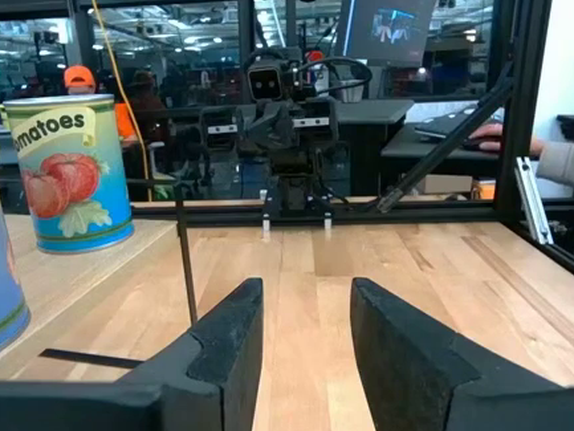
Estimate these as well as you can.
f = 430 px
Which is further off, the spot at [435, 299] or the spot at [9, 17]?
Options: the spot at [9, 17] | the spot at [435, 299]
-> the spot at [9, 17]
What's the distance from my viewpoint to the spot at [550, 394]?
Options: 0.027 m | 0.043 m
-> 0.043 m
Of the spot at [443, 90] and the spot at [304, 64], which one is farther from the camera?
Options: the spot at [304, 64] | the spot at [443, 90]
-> the spot at [443, 90]
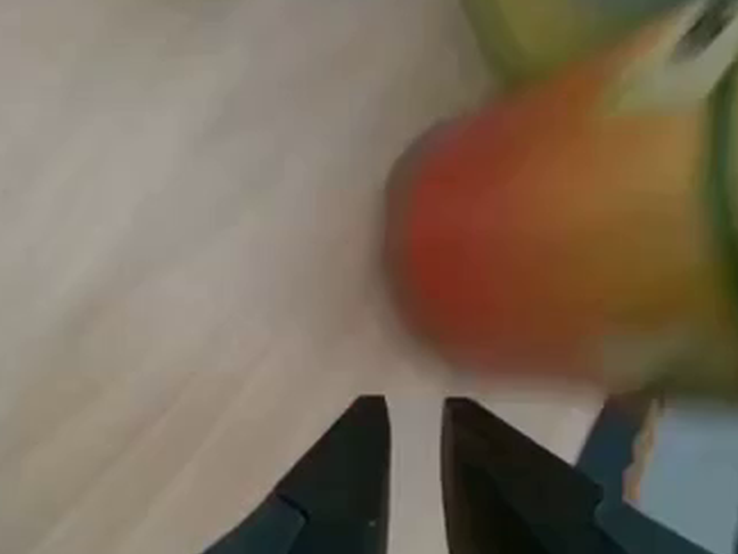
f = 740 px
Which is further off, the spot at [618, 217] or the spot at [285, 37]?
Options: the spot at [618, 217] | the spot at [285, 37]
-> the spot at [285, 37]
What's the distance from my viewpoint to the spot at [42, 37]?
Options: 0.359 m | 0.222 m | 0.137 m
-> 0.137 m
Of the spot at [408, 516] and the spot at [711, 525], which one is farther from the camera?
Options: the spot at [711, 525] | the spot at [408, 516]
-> the spot at [711, 525]
